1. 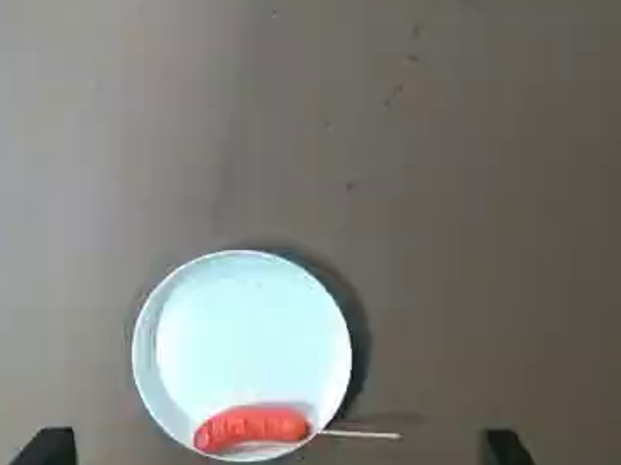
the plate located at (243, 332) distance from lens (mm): 588
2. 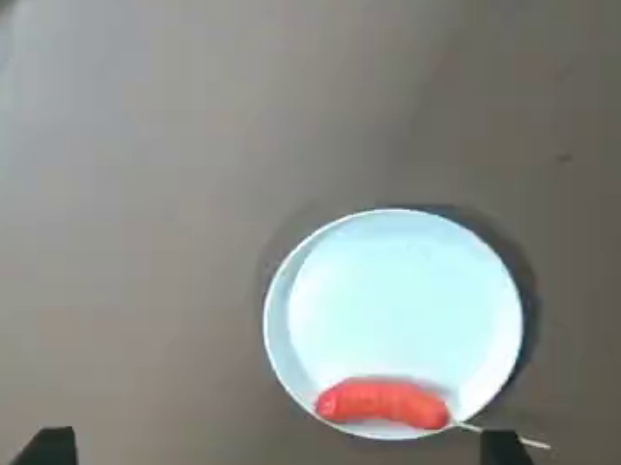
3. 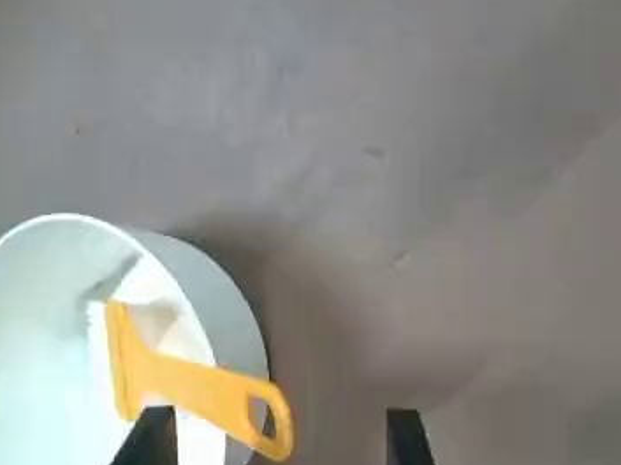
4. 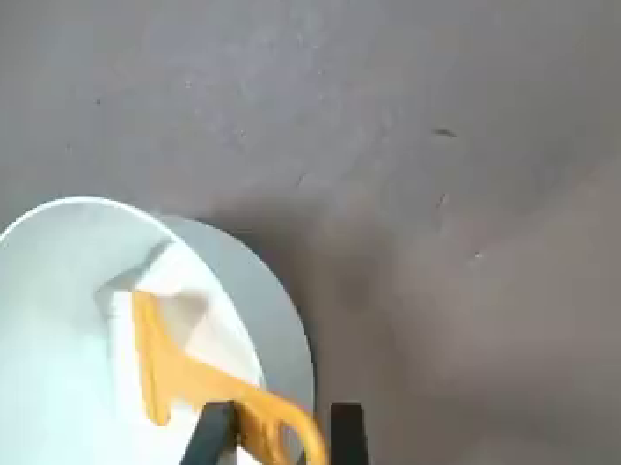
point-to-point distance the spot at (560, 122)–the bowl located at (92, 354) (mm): 170
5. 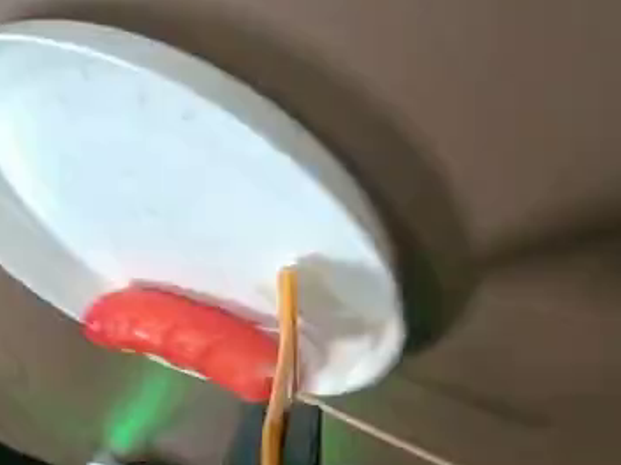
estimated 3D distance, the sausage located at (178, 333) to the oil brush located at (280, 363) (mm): 114
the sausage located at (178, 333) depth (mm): 274
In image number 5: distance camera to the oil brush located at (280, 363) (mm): 170
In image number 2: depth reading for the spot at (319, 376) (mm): 525
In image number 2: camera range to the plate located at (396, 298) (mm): 498
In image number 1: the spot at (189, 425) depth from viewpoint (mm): 598
